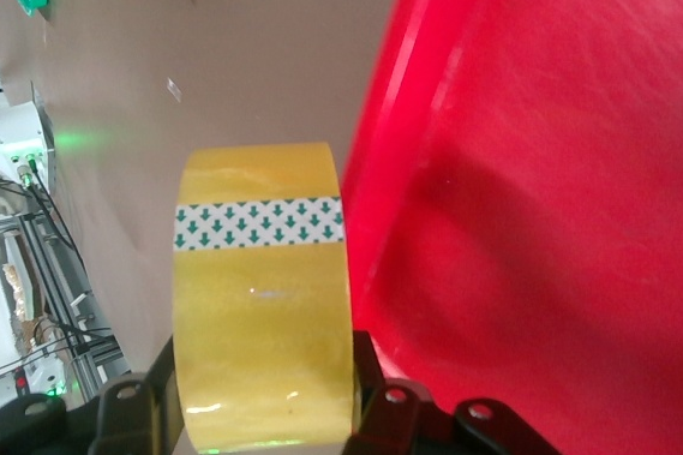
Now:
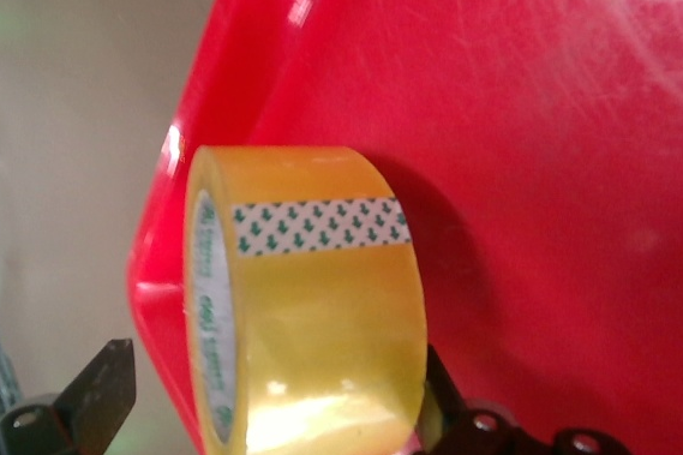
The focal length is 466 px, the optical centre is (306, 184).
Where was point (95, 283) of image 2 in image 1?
hidden
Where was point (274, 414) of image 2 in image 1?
moved
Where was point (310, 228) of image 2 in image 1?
moved
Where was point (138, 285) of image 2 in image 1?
hidden
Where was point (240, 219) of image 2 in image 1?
moved
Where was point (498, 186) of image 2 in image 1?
[659, 202]
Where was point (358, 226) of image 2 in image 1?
moved
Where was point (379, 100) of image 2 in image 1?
[525, 147]
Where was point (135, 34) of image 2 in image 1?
[272, 127]
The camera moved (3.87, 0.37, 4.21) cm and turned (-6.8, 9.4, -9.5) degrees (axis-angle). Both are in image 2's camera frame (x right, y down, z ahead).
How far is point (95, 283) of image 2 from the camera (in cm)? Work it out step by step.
Same point in image 1: hidden, so can't triangulate
Estimated depth ≈ 41.5 cm
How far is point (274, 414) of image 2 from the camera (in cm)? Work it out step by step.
Same point in image 1: it moved, so can't triangulate
Estimated depth ≈ 11.2 cm
